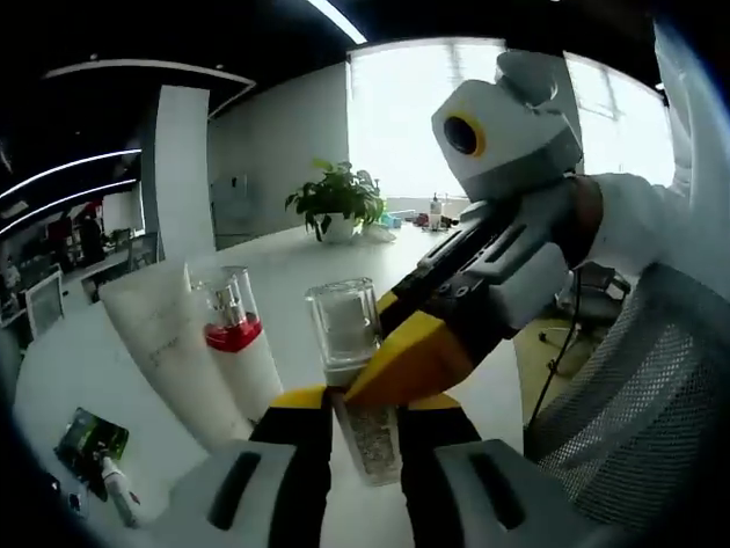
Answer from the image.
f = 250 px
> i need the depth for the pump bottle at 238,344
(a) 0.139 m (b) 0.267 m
(a)
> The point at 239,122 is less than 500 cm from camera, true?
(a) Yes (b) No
(a)
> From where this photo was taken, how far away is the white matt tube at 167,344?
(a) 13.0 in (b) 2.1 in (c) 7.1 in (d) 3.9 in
(d)
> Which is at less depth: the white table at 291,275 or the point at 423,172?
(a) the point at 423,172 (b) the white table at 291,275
(b)
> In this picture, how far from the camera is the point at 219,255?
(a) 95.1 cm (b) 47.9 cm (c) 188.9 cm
(a)
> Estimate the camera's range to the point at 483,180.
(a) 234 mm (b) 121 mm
(b)
